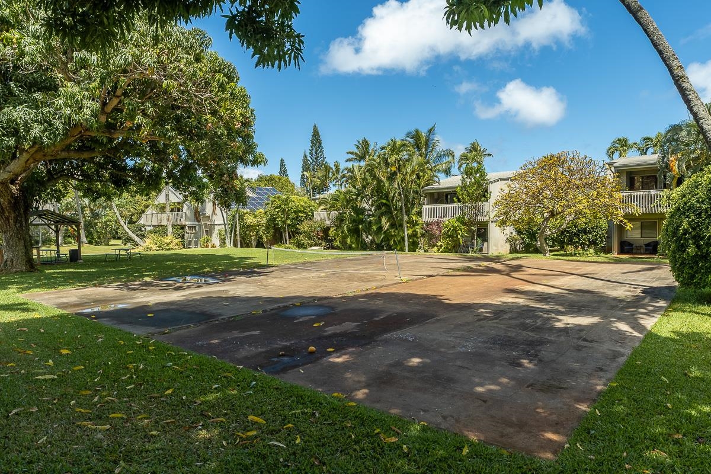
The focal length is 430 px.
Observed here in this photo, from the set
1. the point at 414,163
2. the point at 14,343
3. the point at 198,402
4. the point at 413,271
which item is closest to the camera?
the point at 198,402

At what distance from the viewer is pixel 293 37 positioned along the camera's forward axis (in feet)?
16.3

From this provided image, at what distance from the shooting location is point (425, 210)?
29.1 m

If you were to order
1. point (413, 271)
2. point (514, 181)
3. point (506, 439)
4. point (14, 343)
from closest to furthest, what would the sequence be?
point (506, 439), point (14, 343), point (413, 271), point (514, 181)

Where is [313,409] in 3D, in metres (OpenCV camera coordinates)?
(-0.38, 1.56, 3.89)

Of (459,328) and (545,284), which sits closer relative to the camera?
(459,328)

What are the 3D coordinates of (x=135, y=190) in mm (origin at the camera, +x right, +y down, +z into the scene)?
(-11577, -2446, 22500)

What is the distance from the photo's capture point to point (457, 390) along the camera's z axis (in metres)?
4.36

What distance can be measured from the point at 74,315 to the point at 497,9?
29.1 ft

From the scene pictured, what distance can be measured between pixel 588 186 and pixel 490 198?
287 inches

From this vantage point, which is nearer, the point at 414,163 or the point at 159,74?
the point at 159,74

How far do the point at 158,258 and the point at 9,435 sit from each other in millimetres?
23549

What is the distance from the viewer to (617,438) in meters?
3.29

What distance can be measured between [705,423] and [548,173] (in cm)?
1760

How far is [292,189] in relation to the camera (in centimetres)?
5772

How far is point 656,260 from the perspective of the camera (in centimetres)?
1880

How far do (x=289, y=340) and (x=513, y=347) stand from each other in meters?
3.18

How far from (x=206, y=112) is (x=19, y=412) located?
10.7m

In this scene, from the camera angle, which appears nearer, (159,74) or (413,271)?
(159,74)

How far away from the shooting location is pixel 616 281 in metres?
12.1

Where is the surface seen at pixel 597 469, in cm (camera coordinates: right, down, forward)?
(165, 158, 291)

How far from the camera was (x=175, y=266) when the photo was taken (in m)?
19.1

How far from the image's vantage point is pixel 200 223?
4172 cm
